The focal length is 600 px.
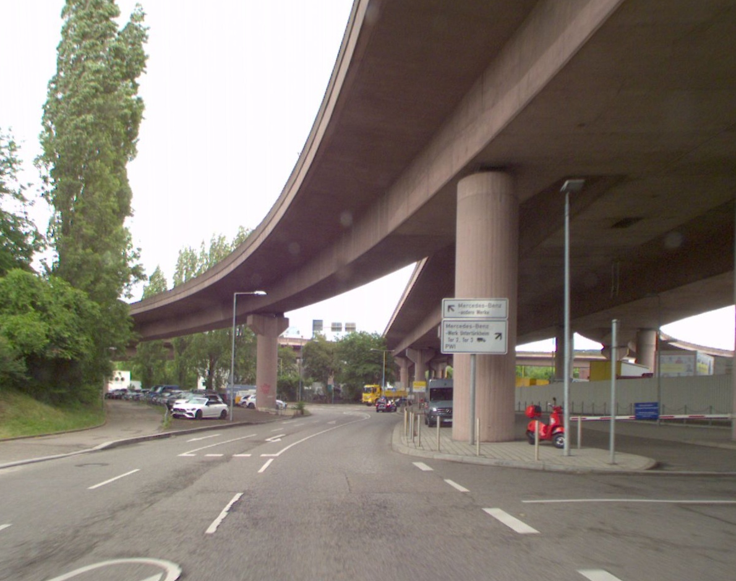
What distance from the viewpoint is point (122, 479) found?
10.9 meters

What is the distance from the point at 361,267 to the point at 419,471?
2499 cm

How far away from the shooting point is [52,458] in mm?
14991

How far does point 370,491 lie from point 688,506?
4.65 meters

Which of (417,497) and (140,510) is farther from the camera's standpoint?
(417,497)

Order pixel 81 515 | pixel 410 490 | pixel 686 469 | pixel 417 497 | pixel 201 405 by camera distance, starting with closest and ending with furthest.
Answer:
pixel 81 515 → pixel 417 497 → pixel 410 490 → pixel 686 469 → pixel 201 405

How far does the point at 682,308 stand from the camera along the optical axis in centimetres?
5606

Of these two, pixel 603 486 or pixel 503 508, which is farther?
pixel 603 486

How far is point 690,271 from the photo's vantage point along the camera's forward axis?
4455 cm

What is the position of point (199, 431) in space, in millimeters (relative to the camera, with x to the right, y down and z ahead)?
(-8480, 6817, 28446)

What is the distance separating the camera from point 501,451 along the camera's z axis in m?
15.6

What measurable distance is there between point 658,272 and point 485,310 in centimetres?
3604

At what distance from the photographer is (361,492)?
932 cm

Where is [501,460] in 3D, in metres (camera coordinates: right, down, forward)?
(2.99, 3.86, 13.63)

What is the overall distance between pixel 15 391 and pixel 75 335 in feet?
11.4

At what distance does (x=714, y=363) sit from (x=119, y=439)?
39.8 meters

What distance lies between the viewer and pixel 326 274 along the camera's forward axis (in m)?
40.2

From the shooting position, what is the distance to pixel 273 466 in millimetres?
13531

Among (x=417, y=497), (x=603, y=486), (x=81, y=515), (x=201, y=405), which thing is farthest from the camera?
(x=201, y=405)

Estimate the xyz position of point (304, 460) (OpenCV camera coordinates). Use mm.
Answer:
(-1656, 4223, 14606)

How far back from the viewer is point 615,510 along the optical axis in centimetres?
816

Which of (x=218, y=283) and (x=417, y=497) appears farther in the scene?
(x=218, y=283)

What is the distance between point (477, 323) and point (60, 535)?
1385 cm
